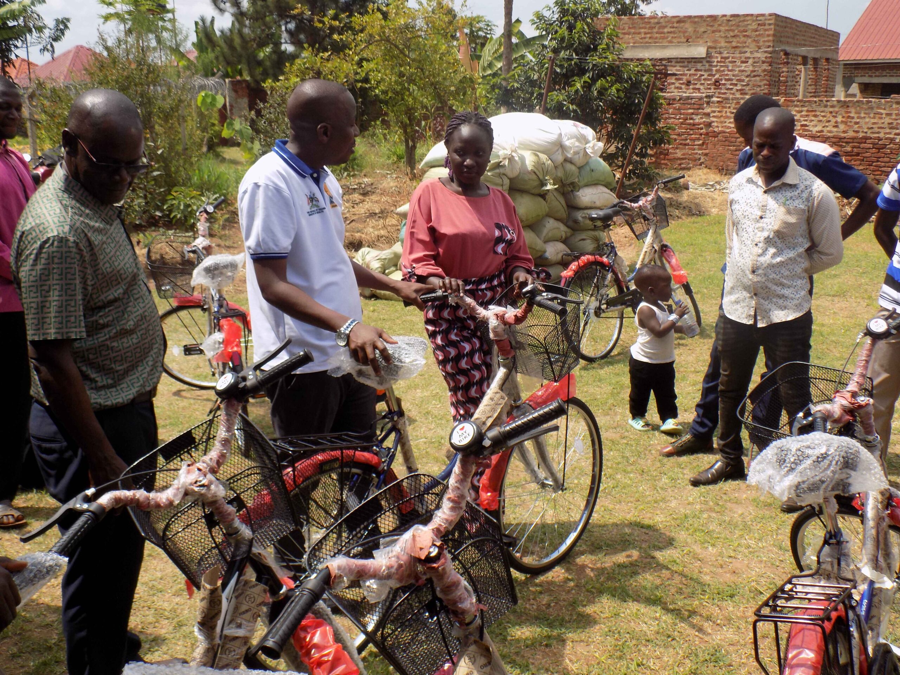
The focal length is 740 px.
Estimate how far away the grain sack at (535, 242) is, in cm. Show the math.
Edges: (526, 226), (539, 256)
Physical size ≈ 35.4 cm
Apparent size = √((539 − 526)² + (256 − 226)²) = 33 px
Depth = focal length × physical size ÷ apparent size = 740 × 35.4 ÷ 33 = 793.8 cm
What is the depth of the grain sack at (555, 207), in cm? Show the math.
Edges: (556, 189), (558, 220)
Physical size ≈ 35.6 cm
Apparent size = √((558 − 556)² + (220 − 189)²) = 31 px
Depth = focal length × physical size ÷ apparent size = 740 × 35.6 ÷ 31 = 849.8 cm
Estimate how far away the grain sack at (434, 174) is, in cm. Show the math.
Edges: (423, 175), (449, 170)
Physical size ≈ 27.4 cm
Apparent size = √((449 − 423)² + (175 − 170)²) = 26 px
Depth = focal length × physical size ÷ apparent size = 740 × 27.4 ÷ 26 = 779.8 cm
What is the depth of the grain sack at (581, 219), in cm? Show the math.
Edges: (565, 224), (594, 224)
Physical size ≈ 34.1 cm
Apparent size = 594 − 565 = 29 px
Depth = focal length × physical size ÷ apparent size = 740 × 34.1 ÷ 29 = 870.1 cm
